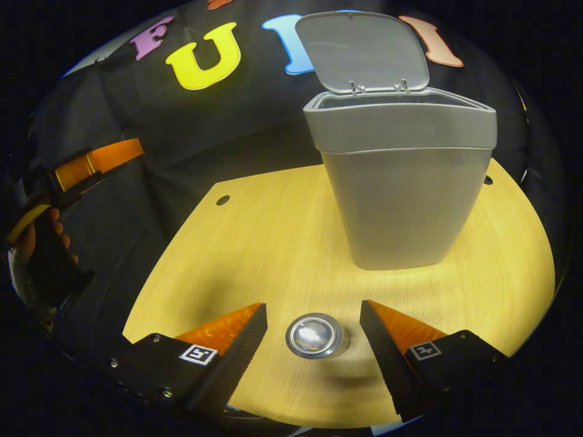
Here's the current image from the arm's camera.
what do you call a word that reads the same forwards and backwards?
It's called a palindrome.
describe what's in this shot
A gripper with black and orange fingers is over a round metallic object on a light wood table, with a grey bin behind it and colorful letters on a dark backdrop.
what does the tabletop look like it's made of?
Light wood or wood laminate
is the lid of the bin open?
Yes, it's open
The spot at pixel (156, 221) — depth?
Roughly 86.2 centimeters
